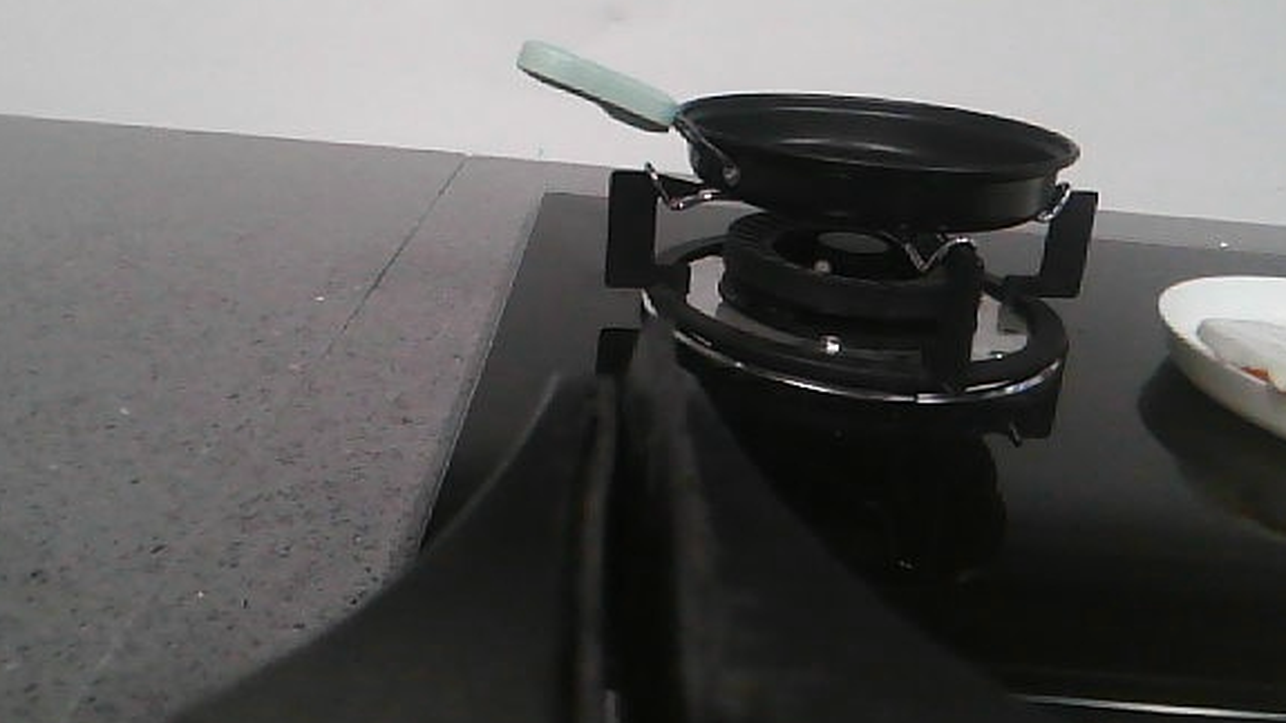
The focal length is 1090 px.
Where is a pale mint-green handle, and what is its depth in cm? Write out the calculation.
Location: (636, 104)
Endpoints: (519, 54), (674, 119)
Size in pixels = sqrt((674 - 519)^2 + (119 - 54)^2) = 168 px
Actual size ≈ 6.0 cm
Distance from the camera = focal length * actual size / size in pixels = 1090 * 6.0 / 168 = 38.9 cm
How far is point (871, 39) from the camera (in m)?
0.724
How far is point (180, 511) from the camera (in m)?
0.306
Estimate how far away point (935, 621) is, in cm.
28.1
